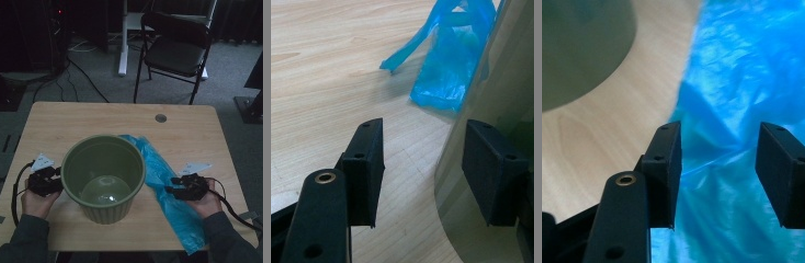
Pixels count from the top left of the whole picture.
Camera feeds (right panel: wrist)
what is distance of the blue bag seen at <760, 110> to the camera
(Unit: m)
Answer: 0.158 metres
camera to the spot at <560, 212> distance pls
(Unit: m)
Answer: 0.151 metres
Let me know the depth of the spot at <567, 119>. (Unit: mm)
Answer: 181 millimetres
